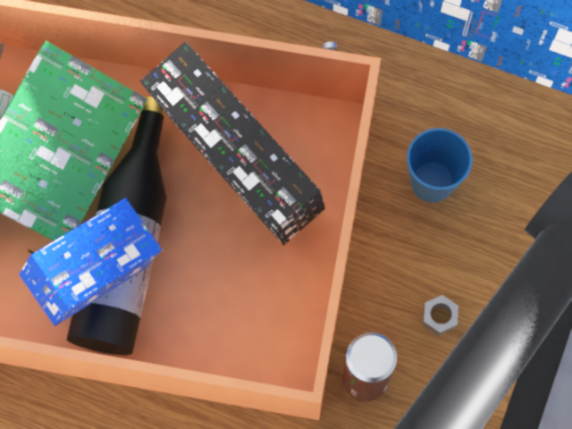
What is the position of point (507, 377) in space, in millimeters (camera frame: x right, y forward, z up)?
(185, 1078, -137)

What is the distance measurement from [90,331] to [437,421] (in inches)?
20.20

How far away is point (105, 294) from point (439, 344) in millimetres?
387

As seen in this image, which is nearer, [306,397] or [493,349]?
[493,349]

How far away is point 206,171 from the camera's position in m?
1.550

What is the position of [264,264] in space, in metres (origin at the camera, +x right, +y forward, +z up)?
(-0.026, 1.514, -0.058)

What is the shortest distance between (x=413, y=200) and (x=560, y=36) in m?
0.396

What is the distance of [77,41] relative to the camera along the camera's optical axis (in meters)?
1.551

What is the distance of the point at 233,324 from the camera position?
1493 millimetres

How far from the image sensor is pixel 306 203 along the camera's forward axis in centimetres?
134.5

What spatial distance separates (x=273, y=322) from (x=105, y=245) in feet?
0.781

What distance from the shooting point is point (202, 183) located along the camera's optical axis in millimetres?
1545

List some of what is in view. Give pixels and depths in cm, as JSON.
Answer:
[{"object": "box", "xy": [234, 143], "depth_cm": 135.7}, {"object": "book", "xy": [61, 140], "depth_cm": 146.2}]

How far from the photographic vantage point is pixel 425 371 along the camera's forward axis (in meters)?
1.478

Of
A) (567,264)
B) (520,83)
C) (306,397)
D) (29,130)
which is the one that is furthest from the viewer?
(520,83)

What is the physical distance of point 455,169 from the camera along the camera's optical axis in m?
1.525

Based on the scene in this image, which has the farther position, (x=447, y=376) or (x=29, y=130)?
(x=29, y=130)

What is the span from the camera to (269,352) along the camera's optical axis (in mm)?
1483
